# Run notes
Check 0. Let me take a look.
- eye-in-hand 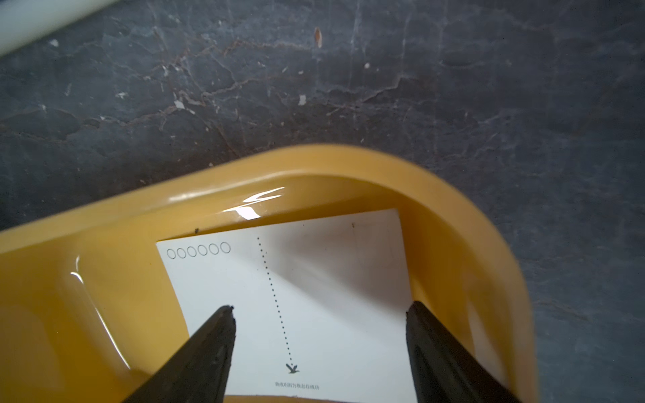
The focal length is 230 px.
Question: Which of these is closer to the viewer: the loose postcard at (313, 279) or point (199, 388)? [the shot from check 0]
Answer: Point (199, 388)

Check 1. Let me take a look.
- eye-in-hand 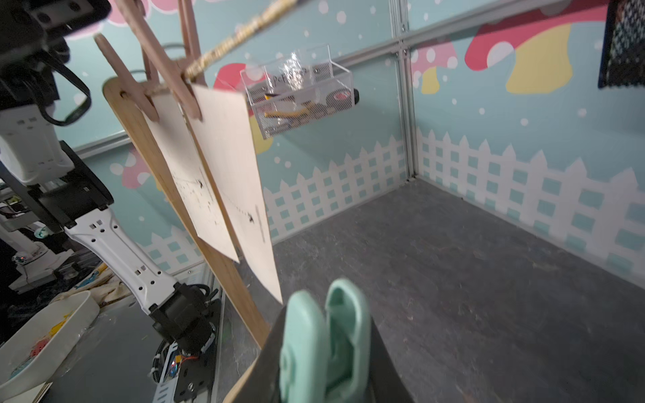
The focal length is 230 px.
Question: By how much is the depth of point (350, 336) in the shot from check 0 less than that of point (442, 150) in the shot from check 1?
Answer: 23.1 inches

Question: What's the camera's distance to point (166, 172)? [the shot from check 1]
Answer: 10.0 inches

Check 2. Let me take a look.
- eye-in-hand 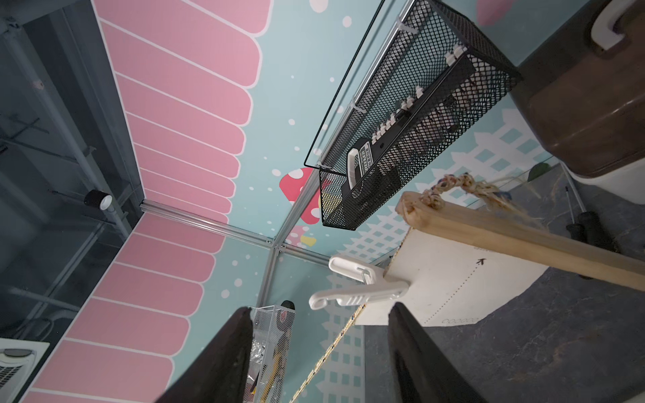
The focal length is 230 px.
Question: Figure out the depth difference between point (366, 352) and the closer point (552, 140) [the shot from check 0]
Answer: 1.3 inches

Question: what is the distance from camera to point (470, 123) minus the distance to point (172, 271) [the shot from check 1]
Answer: -6.1 inches

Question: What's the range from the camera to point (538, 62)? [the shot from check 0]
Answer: 3.6 inches

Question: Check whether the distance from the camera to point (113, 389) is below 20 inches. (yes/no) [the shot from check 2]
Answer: No

